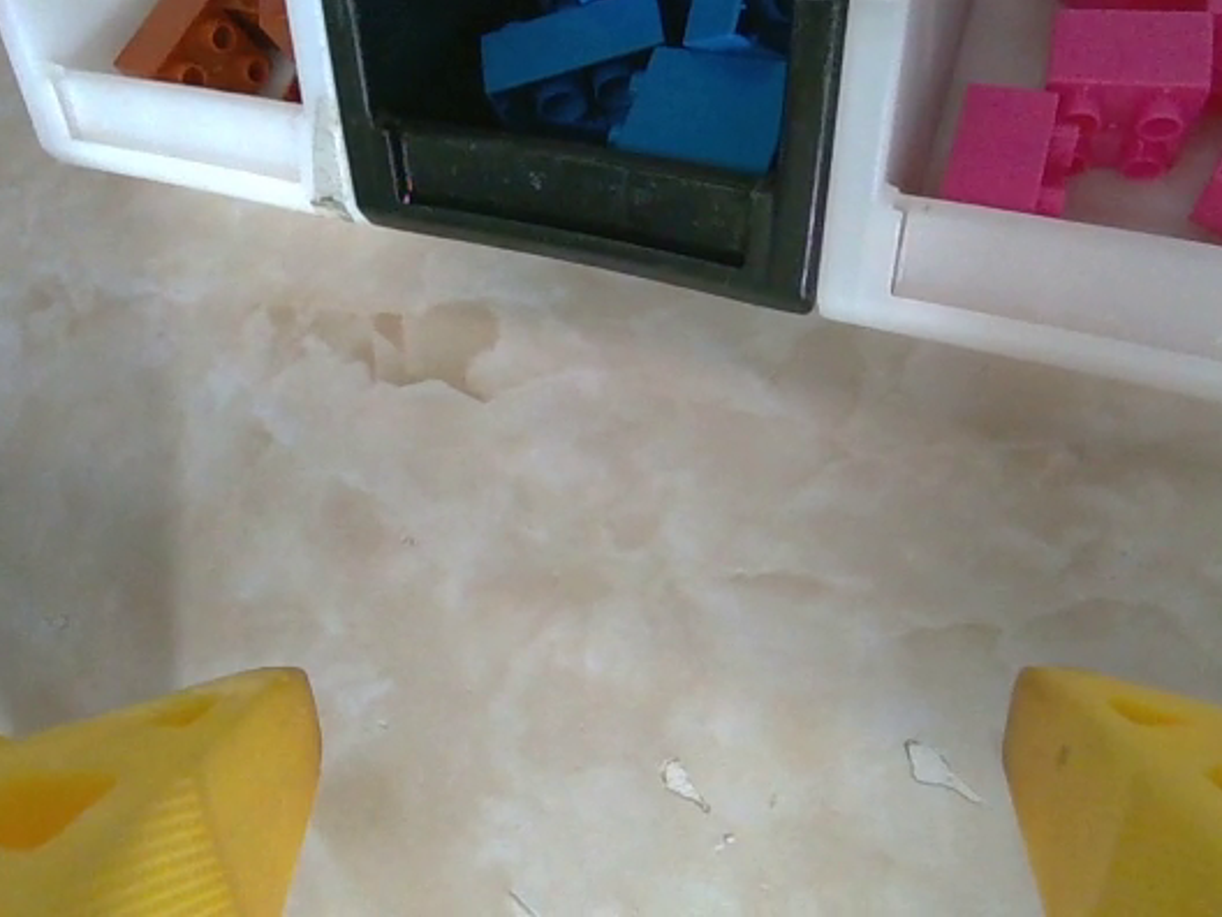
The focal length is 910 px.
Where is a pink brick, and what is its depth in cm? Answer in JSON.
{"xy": [1132, 72], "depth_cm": 18.7}
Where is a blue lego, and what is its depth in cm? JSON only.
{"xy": [707, 107], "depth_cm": 21.1}
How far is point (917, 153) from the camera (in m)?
0.201
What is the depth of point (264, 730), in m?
0.081
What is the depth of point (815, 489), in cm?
20.8
